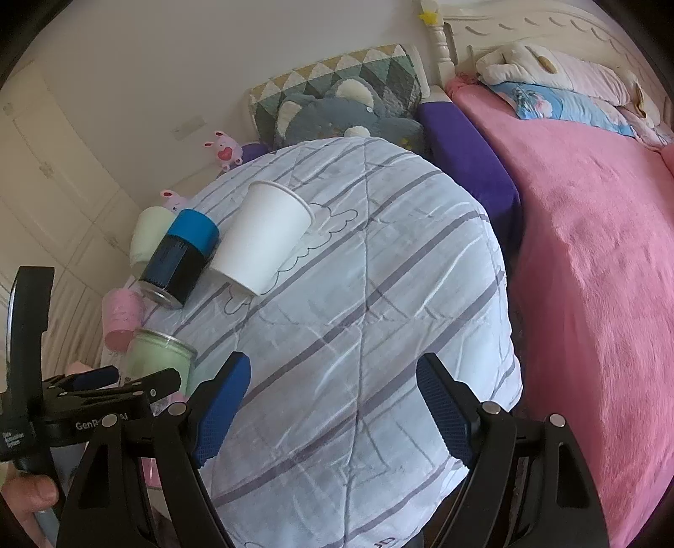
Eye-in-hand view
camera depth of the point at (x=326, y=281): 8 inches.
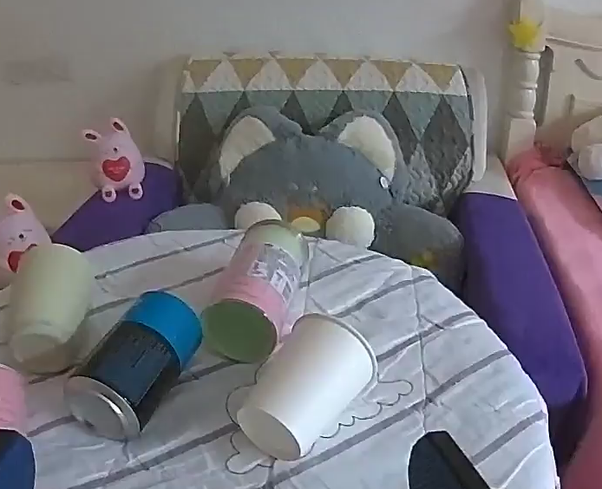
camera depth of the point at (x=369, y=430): 15 inches.
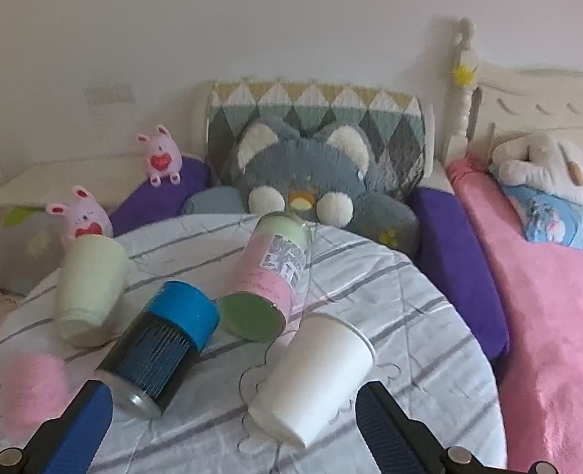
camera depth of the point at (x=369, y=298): 15 inches.
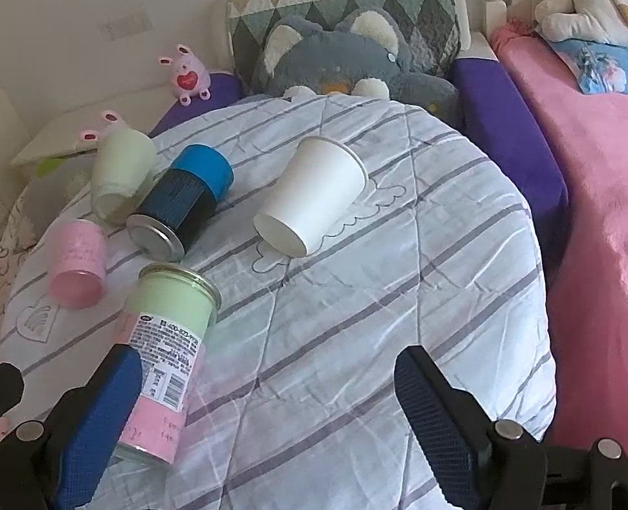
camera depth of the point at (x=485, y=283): 11 inches.
